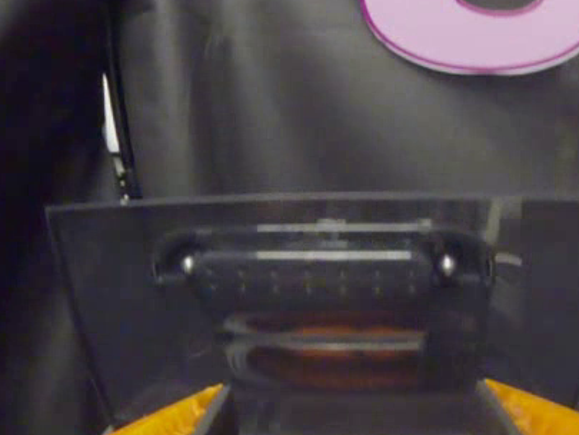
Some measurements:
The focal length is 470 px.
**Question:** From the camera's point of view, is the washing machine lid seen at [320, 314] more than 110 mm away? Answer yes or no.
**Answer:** Yes.

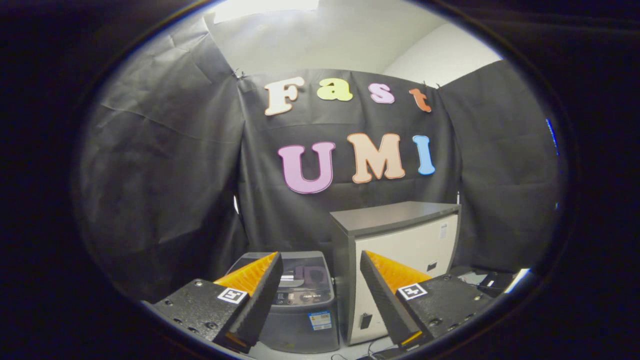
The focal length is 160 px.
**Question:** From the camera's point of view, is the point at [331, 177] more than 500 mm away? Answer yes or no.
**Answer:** Yes.

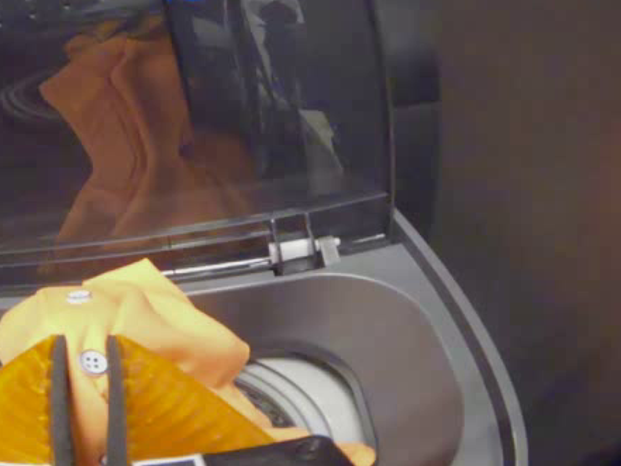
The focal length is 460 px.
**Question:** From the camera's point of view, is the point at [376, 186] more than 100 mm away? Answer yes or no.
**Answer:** Yes.

